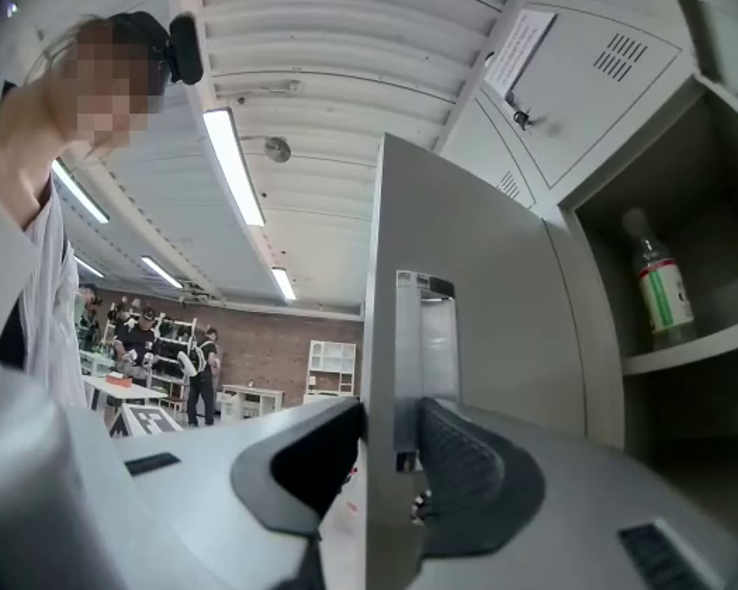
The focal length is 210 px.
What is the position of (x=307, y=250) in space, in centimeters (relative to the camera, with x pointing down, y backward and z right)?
(-65.5, -307.9, -92.1)

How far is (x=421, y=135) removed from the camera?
4.700 ft

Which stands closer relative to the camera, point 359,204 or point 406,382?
point 406,382

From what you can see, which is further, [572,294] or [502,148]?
[502,148]

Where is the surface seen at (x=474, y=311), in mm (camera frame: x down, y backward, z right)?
(11, -128, 68)

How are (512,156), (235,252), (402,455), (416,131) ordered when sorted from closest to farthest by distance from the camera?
(402,455)
(512,156)
(416,131)
(235,252)

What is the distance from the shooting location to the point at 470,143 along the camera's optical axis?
17.32 inches

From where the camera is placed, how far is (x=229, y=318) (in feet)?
15.281

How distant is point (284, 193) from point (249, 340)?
3.763m

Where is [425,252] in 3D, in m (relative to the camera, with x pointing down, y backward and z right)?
(-0.027, -0.128, 0.035)

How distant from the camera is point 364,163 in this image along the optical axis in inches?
68.01

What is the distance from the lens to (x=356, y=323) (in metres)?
5.022

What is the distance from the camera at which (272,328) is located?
4.728 metres

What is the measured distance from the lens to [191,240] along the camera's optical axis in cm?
280.6

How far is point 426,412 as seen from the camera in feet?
0.316

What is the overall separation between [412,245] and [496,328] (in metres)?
0.081

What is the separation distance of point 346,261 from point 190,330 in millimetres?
3766

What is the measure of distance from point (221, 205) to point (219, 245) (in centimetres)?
96.9

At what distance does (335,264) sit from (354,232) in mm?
907

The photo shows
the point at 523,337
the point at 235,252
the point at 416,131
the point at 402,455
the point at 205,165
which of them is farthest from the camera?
the point at 235,252

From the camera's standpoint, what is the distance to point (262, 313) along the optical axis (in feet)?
15.790

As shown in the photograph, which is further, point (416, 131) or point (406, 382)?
point (416, 131)

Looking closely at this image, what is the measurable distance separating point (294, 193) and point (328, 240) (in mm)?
875
